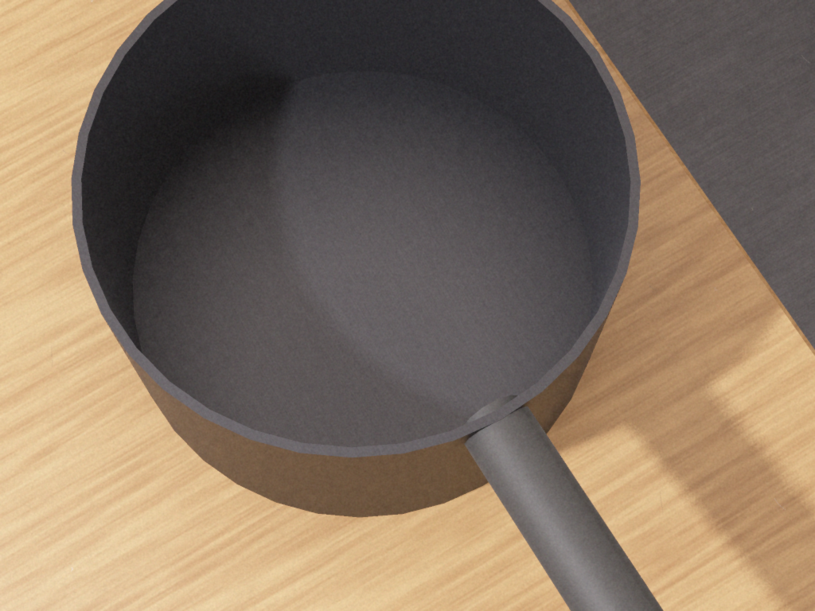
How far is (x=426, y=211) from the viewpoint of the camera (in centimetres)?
64.7

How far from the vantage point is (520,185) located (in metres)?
0.650

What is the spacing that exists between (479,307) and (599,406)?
53 mm

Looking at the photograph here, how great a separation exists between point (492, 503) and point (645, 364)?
0.072m

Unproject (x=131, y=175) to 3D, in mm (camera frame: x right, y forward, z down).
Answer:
(-92, 615, -43)

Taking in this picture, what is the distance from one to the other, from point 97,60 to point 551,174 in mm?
169

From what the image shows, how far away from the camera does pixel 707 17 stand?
1.426 meters

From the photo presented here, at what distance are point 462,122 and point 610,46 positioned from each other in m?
0.784

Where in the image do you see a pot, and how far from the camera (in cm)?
(368, 251), 64.2 cm

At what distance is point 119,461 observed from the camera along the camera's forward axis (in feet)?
2.043

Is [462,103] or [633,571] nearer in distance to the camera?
[633,571]

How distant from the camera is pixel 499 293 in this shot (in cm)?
63.7

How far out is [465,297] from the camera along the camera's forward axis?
63.7cm

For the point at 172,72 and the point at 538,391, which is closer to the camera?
the point at 538,391

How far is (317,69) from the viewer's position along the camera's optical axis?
0.659 m

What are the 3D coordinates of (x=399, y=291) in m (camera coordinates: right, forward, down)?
(-0.003, 0.637, -0.005)

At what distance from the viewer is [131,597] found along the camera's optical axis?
60.8 cm
